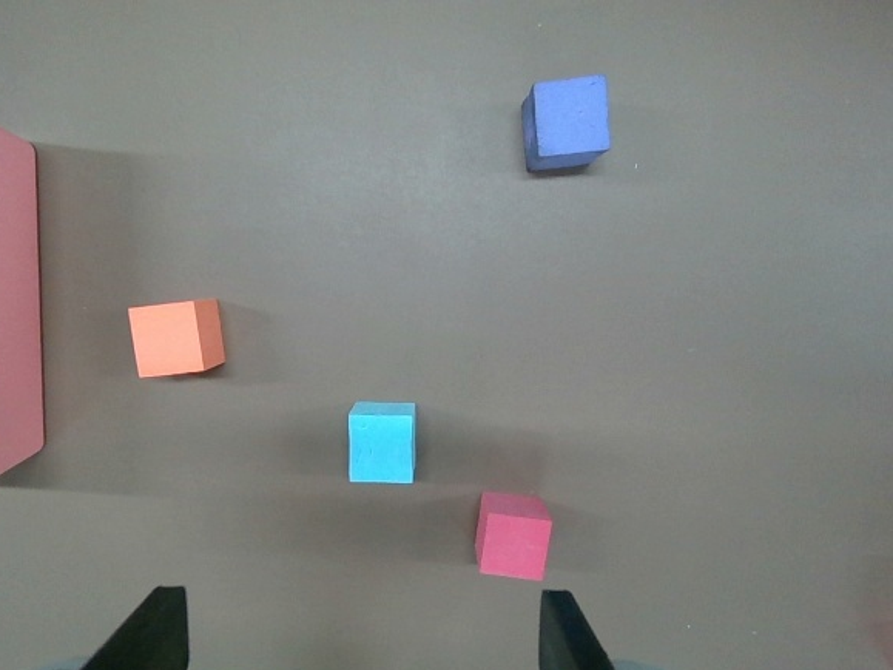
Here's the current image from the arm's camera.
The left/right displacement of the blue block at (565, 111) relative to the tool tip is 14.0 cm to the right.
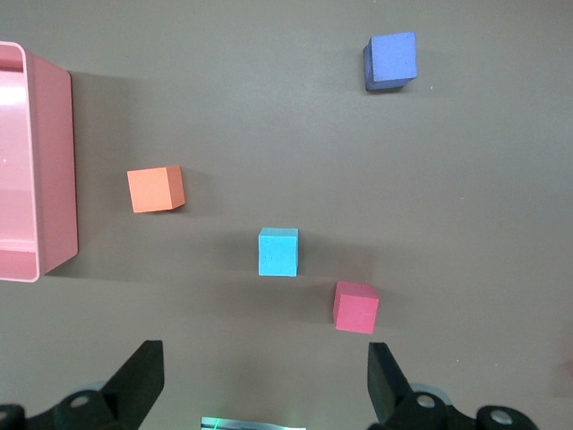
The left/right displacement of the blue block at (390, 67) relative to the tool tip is 14.7 cm to the right.
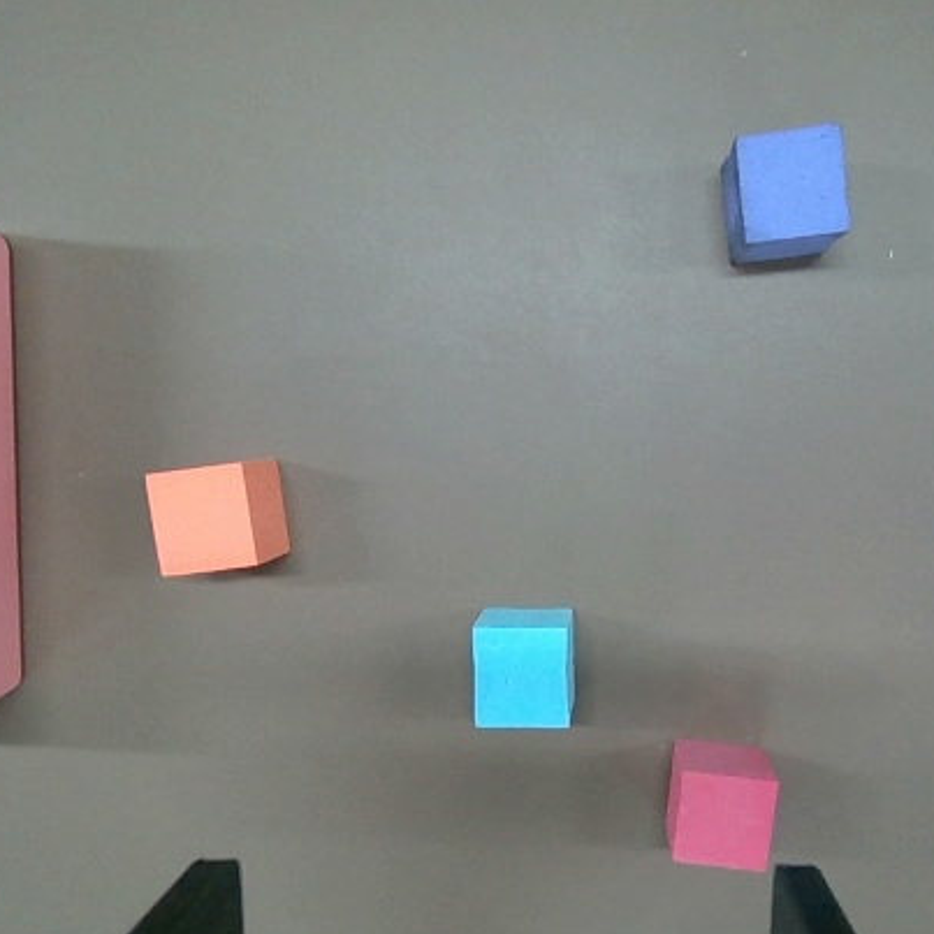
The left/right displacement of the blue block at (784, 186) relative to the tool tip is 13.0 cm to the right.
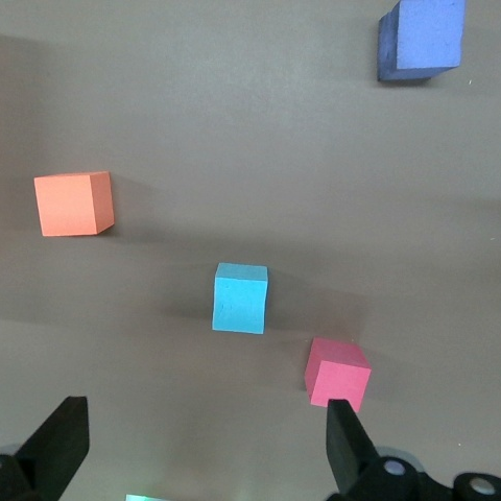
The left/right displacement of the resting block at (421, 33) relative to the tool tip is 18.1 cm to the right.
